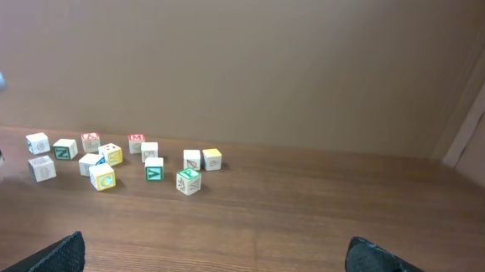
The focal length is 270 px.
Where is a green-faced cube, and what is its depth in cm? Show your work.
Pixel: (153, 162)
Endpoints: (154, 157), (154, 180)
Size in the image = 180 - 157 = 23 px
Actual size ≈ 3.9 cm
Depth = focal length * actual size / size in the image = 270 * 3.9 / 23 = 45.8 cm
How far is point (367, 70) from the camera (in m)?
0.568
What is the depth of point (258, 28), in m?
0.537
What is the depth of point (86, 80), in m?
0.588
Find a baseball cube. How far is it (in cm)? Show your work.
Pixel: (189, 177)
Endpoints: (188, 168), (188, 194)
Size in the image = 194 - 168 = 26 px
Actual size ≈ 4.2 cm
Depth = focal length * actual size / size in the image = 270 * 4.2 / 26 = 43.6 cm
